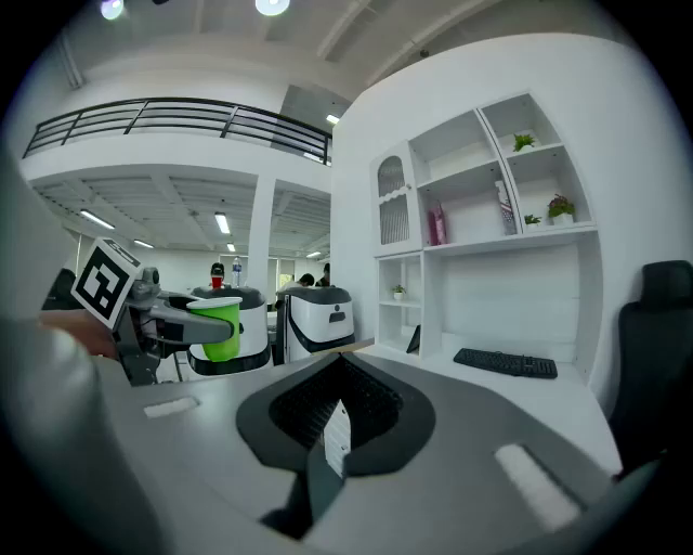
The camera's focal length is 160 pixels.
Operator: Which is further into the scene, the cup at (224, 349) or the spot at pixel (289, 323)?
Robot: the spot at pixel (289, 323)
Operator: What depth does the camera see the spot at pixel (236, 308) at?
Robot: 0.190 m
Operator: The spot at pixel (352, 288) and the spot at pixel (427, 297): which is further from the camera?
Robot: the spot at pixel (352, 288)
